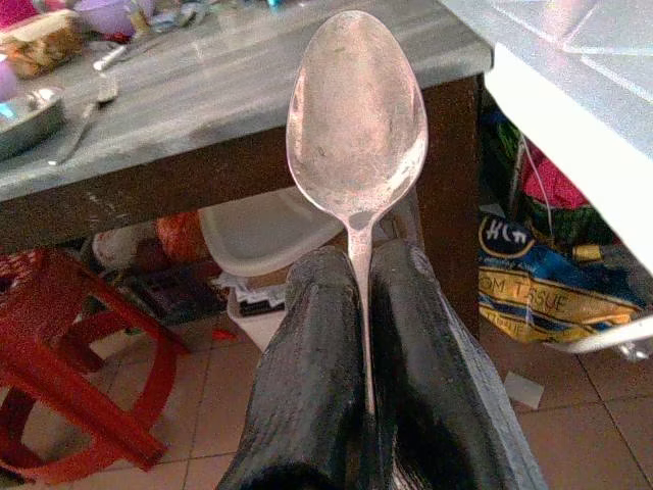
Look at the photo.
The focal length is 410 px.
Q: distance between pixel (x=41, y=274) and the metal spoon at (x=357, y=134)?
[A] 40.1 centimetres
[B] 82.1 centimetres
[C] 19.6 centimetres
[B] 82.1 centimetres
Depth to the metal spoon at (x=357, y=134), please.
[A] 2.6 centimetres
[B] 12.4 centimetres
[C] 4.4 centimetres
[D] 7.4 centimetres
[B] 12.4 centimetres
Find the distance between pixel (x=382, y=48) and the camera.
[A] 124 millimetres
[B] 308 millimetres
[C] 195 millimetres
[A] 124 millimetres
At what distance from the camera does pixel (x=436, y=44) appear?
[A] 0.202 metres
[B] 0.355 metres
[B] 0.355 metres
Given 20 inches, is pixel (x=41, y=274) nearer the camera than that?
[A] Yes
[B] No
[B] No
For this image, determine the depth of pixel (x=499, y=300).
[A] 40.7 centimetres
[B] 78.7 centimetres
[B] 78.7 centimetres
